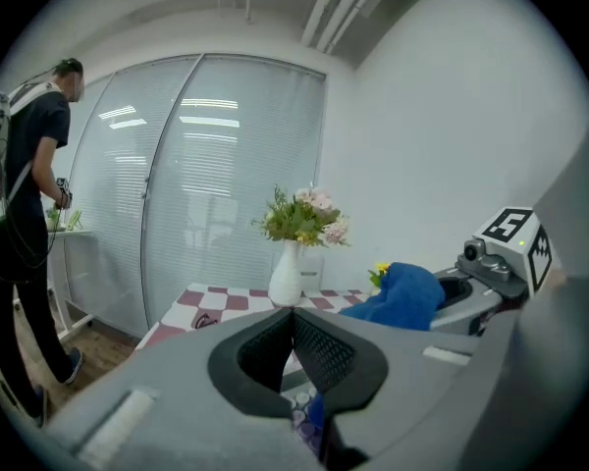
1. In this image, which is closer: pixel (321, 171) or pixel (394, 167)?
Pixel (394, 167).
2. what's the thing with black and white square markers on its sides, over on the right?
a white marker cube
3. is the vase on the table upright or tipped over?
the vase is standing upright.
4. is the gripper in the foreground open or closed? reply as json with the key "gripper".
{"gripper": "open"}
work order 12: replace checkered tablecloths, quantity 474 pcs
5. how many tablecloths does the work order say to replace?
the work order says to replace 474 pcs.
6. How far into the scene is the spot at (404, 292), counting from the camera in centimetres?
Approx. 8.4 cm.
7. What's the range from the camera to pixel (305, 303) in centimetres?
Approx. 45.6 cm.
